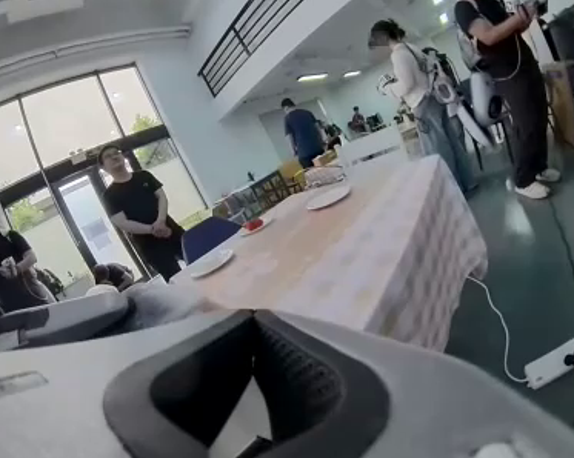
food plate position in the image: [250, 228]
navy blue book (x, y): no navy blue book visible
